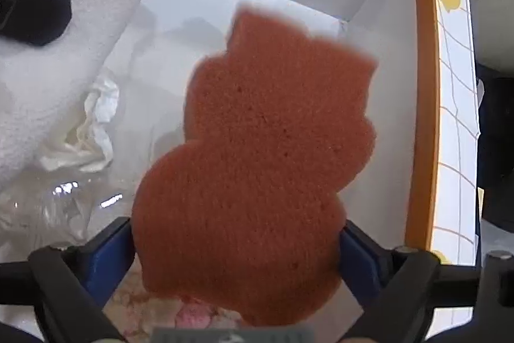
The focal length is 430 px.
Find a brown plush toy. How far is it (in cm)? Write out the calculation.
Position in the image: (239, 216)
Edge pixels: (216, 305), (303, 32)
Span in the image = √((303 - 216)² + (305 - 32)²) = 287 px
Physical span ≈ 8.8 cm
Distance from the camera = focal length · physical span / span in the image = 430 · 8.8 / 287 = 13.2 cm
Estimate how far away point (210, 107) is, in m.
0.13
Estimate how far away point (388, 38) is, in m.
0.23
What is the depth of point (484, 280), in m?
0.07
